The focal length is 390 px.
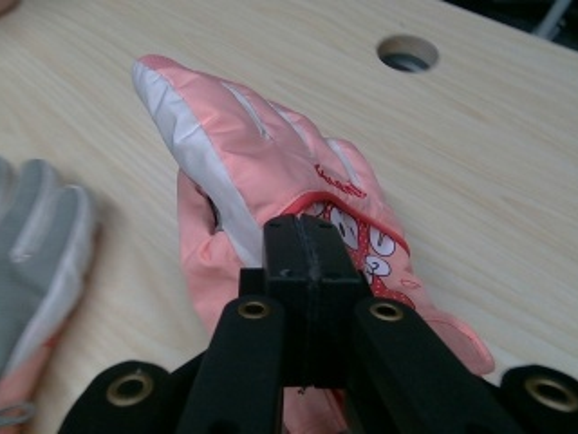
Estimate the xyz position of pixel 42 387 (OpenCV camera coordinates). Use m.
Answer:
(-0.123, 0.085, 0.186)

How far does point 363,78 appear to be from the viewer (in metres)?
0.307

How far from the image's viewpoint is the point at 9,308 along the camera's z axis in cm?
18.0

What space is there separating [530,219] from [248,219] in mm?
195

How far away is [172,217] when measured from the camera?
9.39 inches

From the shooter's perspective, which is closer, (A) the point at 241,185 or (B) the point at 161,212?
(A) the point at 241,185

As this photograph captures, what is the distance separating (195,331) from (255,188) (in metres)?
0.111

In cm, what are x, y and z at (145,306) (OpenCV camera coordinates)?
(-7.9, 4.9, 20.9)

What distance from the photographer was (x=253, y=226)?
12.5 centimetres

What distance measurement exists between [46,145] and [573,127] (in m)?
0.367

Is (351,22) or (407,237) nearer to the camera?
(407,237)

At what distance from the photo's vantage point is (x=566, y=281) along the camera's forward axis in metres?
0.224

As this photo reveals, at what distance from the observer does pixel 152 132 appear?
0.897ft

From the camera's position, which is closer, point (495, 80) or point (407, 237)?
point (407, 237)

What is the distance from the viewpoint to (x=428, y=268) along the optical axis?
0.226m

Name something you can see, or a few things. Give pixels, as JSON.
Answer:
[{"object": "pink glove", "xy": [264, 154]}]

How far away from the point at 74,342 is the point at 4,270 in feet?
0.169

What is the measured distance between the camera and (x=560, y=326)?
211mm
